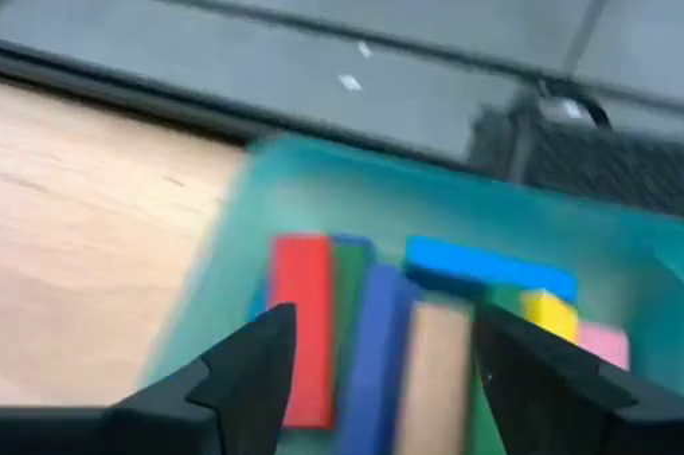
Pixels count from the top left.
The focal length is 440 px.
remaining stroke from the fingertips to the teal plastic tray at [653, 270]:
67 millimeters
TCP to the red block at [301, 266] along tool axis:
68 millimeters
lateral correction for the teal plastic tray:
117 millimeters right
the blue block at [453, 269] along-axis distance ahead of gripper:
83 millimeters
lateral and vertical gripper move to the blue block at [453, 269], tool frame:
38 millimeters right / 23 millimeters down
